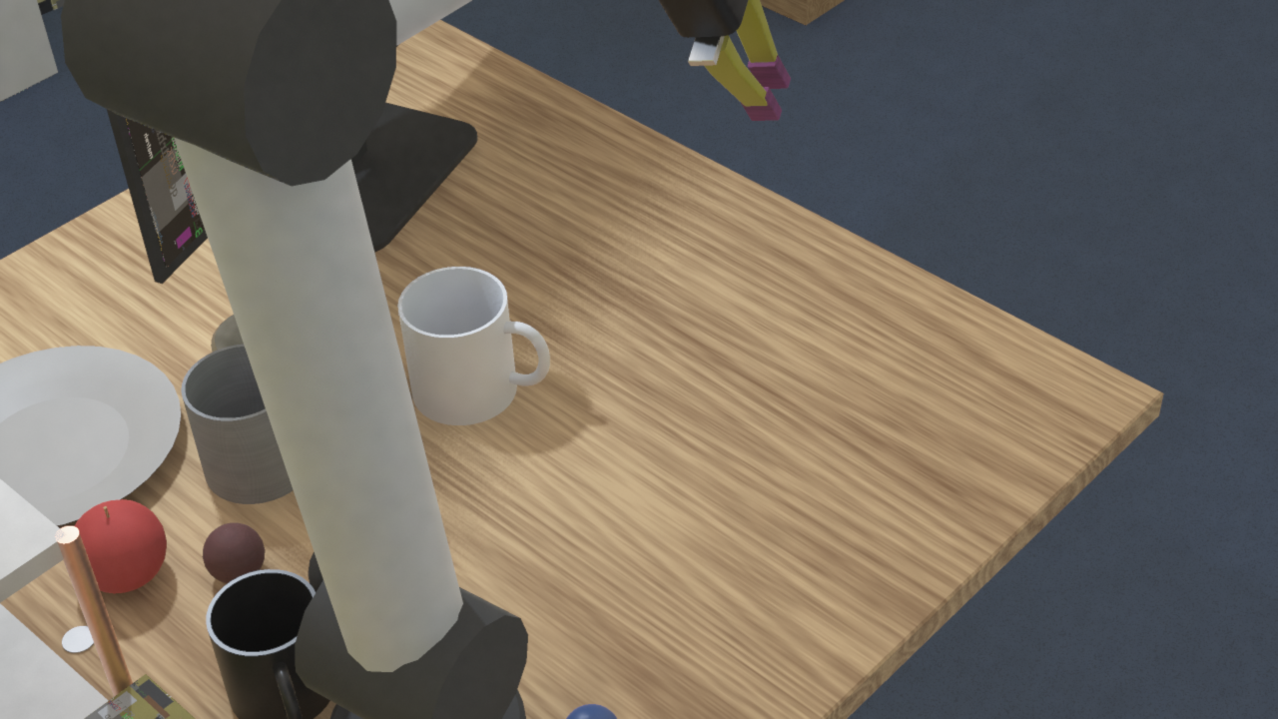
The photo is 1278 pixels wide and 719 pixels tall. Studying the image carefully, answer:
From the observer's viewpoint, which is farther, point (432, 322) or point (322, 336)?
point (432, 322)

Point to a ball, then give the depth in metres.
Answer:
(233, 551), 1.420 metres

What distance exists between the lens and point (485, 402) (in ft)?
5.130

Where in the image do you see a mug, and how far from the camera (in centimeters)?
[236, 442], 146.6 centimeters

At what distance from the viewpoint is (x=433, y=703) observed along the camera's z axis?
1.180m

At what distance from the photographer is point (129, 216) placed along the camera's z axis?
1807 millimetres

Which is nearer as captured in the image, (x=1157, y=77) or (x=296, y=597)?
(x=296, y=597)

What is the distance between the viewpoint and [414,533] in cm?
111.5

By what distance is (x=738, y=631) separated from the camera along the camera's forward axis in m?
1.397

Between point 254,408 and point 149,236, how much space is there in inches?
6.60

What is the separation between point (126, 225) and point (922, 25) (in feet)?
6.911

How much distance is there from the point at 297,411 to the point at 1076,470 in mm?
734

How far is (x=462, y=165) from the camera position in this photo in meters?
1.849

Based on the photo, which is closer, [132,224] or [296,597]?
[296,597]

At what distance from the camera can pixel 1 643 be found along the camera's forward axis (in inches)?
54.84

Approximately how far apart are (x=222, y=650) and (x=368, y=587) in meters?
0.218

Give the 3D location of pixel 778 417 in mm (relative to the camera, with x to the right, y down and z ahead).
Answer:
(118, 49, 1566)

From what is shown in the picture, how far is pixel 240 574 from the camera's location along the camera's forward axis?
142.6 centimetres

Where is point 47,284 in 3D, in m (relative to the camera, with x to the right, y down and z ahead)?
(-0.554, -0.071, 1.735)
